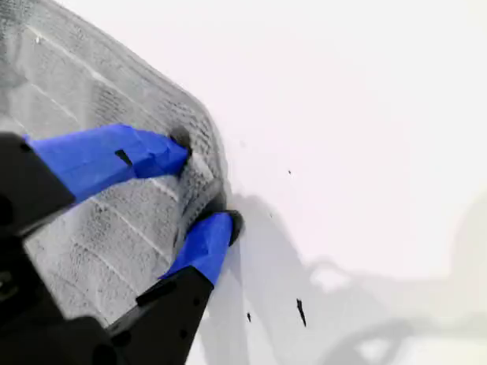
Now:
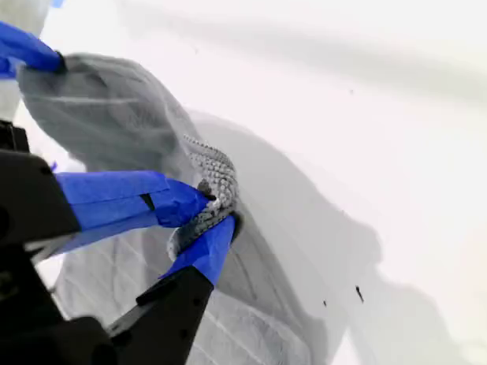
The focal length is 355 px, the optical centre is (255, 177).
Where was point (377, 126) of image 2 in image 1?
out of view
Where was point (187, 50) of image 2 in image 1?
out of view
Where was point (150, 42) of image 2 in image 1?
out of view
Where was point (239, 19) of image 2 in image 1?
out of view
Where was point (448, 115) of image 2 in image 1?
out of view
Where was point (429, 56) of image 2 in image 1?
out of view
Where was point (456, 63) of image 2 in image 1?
out of view
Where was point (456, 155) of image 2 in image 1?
out of view
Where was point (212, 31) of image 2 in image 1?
out of view
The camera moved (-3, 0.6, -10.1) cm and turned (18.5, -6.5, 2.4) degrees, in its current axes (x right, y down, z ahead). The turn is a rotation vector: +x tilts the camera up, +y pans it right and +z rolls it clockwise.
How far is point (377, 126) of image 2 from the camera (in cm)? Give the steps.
Same point in image 1: out of view, so can't triangulate
Estimated depth: about 21.0 cm
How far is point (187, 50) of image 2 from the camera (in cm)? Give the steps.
Same point in image 1: out of view, so can't triangulate
Estimated depth: about 32.5 cm
